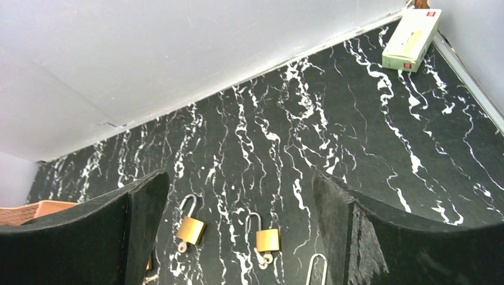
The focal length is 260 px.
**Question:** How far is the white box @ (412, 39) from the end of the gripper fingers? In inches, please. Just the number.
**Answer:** 17.4

